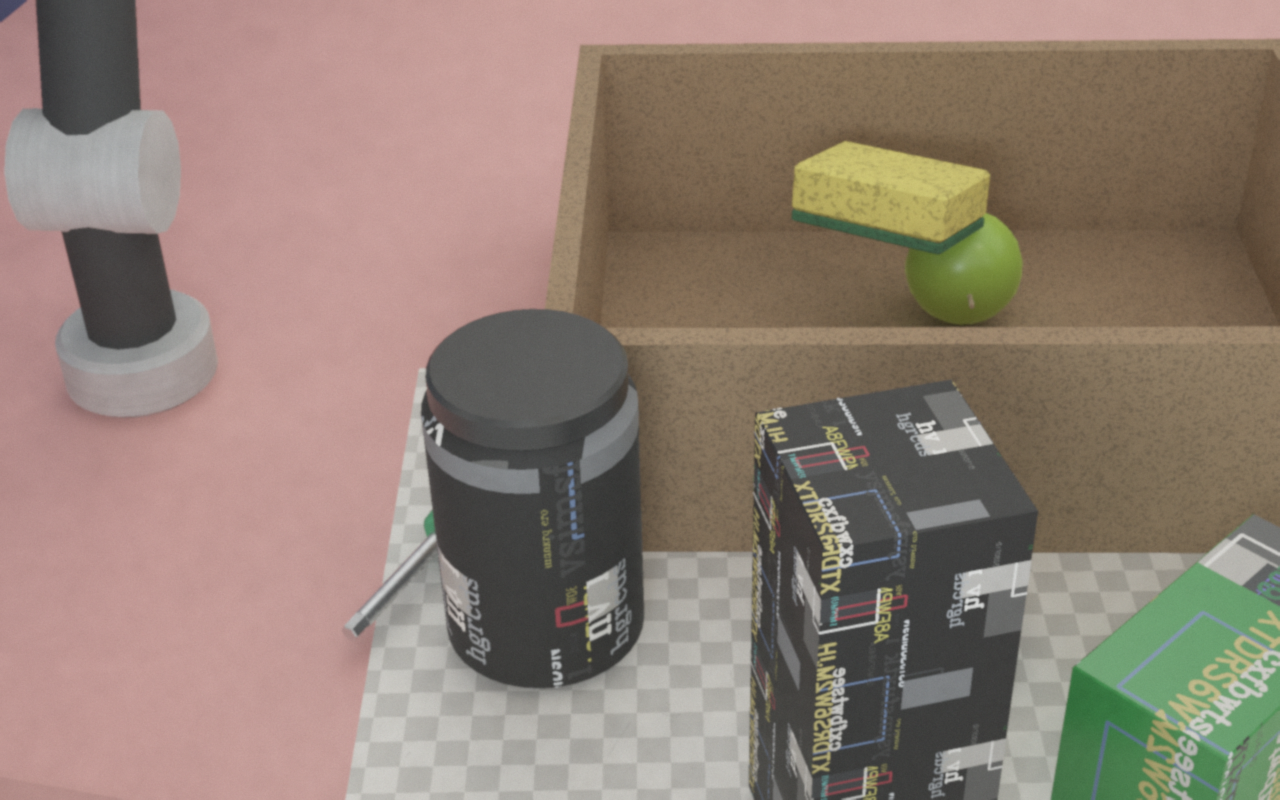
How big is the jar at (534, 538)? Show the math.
True size: about 16.3 cm
Endpoints: (524, 309), (542, 687)
Size in pixels = sqrt((542 - 524)^2 + (687 - 309)^2) = 378 px
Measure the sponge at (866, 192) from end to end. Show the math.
True size: about 10.1 cm
Endpoints: (794, 177), (983, 217)
Size in pixels = sqrt((983 - 794)^2 + (217 - 177)^2) = 193 px
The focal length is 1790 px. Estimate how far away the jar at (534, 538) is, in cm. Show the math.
Depth = focal length * true size / size in pixels = 1790 * 16.3 / 378 = 77.2 cm
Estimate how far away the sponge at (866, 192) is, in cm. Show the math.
Depth = focal length * true size / size in pixels = 1790 * 10.1 / 193 = 93.7 cm
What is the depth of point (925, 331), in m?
0.79
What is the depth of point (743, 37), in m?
1.30
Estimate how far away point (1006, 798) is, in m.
0.73
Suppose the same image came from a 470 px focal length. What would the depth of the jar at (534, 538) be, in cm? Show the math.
Depth = focal length * true size / size in pixels = 470 * 16.3 / 378 = 20.3 cm
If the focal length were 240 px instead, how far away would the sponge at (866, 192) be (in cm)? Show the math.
Depth = focal length * true size / size in pixels = 240 * 10.1 / 193 = 12.6 cm
